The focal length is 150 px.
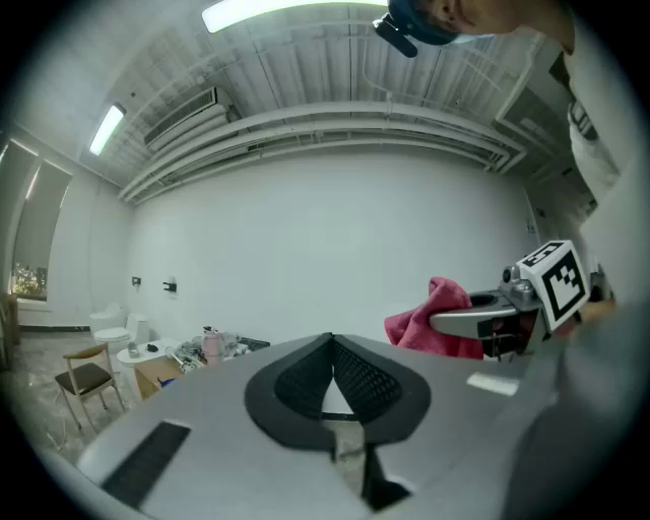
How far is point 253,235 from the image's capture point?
4.452 ft

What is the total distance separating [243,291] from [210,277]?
0.454 meters

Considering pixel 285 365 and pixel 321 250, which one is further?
pixel 321 250

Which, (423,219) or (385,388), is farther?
(423,219)

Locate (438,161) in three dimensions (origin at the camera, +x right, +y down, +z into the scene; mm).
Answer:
(1198, -1056, 1277)

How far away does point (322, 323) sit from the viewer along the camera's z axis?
3.742 feet

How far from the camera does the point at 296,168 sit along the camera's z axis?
1440mm

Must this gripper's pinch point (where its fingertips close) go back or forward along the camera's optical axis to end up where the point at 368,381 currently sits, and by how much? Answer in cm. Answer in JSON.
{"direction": "back", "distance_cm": 4.5}

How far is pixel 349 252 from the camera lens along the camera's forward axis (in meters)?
1.216

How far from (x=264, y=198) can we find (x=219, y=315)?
1.238 metres

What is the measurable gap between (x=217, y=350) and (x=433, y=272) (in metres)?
1.651

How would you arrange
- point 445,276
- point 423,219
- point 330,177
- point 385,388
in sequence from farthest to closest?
point 330,177
point 423,219
point 445,276
point 385,388

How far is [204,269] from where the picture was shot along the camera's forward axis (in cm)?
137.5

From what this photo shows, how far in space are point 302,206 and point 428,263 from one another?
1.192 m

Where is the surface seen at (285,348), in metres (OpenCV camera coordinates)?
(-0.025, 0.054, 0.084)

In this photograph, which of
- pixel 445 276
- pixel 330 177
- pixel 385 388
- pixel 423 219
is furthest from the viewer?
pixel 330 177

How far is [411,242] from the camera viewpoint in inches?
46.08

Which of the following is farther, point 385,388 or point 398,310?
point 398,310

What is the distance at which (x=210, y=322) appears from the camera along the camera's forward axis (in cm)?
126.3

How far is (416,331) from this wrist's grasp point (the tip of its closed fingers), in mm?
135

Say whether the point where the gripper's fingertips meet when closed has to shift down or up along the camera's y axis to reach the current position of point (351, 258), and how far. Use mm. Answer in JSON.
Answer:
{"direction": "up", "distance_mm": 61}

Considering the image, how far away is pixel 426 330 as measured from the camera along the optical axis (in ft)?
0.562

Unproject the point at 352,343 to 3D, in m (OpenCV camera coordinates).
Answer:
(0.017, 0.055, 0.091)

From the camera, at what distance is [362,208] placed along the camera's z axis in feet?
4.172

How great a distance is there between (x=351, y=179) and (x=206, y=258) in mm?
1695

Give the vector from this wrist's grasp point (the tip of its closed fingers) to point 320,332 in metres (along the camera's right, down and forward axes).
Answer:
(-0.061, 0.519, 1.019)

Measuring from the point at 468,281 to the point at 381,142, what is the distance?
1.520m
